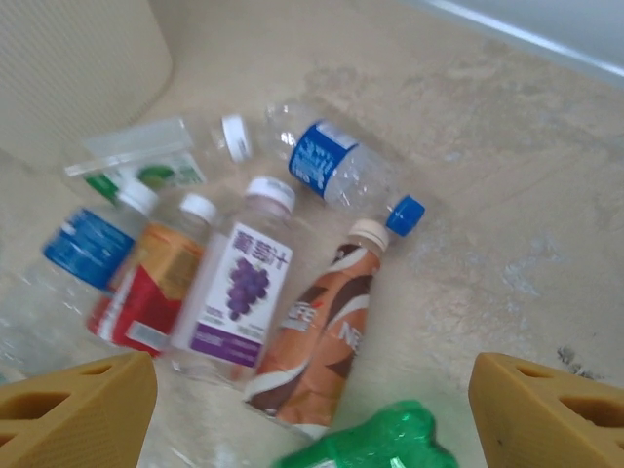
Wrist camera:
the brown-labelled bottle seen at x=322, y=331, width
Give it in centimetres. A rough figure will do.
5 cm, roughly.

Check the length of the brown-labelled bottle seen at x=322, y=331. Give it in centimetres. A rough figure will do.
I'd say 16 cm.

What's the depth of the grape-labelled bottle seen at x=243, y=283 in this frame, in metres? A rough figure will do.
It's 0.28 m away.

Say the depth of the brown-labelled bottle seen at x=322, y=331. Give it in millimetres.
It's roughly 252 mm from the lens.

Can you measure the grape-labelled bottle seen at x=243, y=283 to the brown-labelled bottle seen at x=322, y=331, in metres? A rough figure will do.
Somewhere around 0.07 m.

